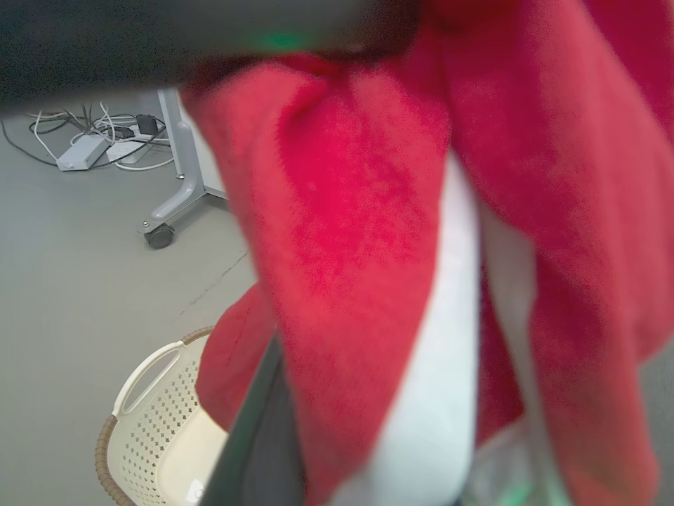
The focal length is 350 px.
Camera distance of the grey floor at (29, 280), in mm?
718 mm
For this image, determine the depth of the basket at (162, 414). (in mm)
474 mm
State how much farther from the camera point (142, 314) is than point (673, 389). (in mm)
371 mm
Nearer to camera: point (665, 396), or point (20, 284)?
point (665, 396)
